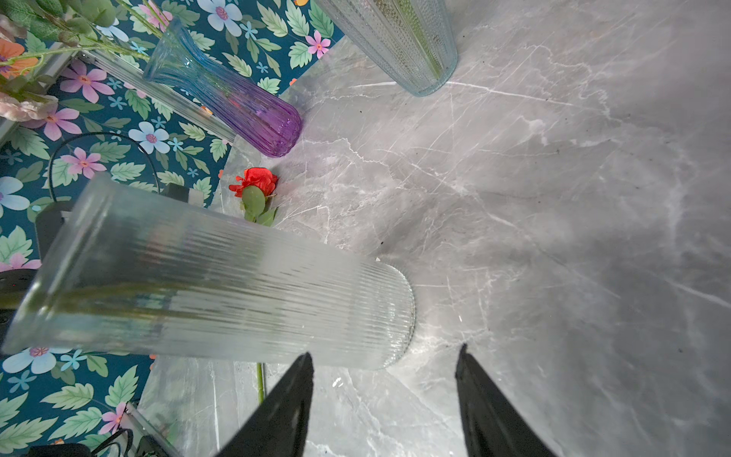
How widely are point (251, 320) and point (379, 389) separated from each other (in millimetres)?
131

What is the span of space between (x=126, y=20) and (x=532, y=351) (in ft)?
3.11

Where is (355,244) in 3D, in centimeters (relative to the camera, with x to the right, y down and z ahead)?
(-3.0, 2.6, 29.3)

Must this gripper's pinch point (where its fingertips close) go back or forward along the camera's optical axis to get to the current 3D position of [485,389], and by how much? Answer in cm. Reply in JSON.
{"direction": "back", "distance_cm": 2.0}

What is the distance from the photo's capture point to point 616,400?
0.13 meters

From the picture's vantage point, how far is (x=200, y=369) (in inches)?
16.86

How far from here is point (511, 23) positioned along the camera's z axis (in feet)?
0.85

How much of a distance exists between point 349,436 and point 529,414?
0.14 m

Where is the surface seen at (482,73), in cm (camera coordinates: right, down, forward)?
(10.1, -14.0, 26.0)

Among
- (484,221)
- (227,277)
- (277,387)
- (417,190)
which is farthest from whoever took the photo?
(417,190)

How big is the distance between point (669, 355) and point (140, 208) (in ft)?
0.82

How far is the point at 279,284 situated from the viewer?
14.2 centimetres

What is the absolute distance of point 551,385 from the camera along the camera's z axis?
14.6 cm

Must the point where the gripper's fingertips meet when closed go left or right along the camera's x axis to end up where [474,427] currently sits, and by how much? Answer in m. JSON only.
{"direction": "right", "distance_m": 0.029}

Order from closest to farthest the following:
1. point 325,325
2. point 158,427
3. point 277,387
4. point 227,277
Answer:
point 277,387 < point 227,277 < point 325,325 < point 158,427

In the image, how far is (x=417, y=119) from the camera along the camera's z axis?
11.75 inches

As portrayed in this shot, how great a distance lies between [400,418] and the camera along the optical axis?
0.631 ft

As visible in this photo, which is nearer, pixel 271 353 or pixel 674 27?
pixel 271 353

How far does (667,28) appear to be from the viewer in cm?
17.0

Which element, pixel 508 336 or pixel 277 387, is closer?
pixel 277 387

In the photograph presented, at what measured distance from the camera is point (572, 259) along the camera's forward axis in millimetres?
160

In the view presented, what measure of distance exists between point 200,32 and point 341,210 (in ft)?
2.00

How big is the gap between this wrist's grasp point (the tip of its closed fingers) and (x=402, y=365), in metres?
0.13

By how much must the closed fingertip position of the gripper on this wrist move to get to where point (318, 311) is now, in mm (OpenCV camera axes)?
(-38, 1, 62)

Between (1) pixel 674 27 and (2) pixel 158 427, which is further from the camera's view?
(2) pixel 158 427

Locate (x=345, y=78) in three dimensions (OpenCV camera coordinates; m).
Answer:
(-0.066, -0.241, 0.464)

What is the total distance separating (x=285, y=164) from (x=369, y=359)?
1.333 feet
